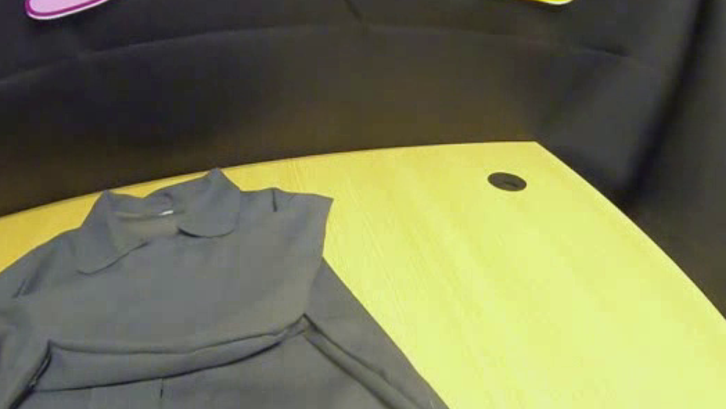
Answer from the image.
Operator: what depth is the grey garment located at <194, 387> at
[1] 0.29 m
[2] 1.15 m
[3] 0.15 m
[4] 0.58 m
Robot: 1
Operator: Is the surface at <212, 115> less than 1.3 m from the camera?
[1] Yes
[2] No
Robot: 1
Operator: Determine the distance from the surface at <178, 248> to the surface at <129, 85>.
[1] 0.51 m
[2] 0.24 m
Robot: 2
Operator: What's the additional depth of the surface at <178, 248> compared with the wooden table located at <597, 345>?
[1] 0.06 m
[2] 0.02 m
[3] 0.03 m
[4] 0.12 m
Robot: 4
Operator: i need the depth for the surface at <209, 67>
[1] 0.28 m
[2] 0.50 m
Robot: 2
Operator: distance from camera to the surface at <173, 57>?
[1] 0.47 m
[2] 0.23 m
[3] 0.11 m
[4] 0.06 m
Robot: 1
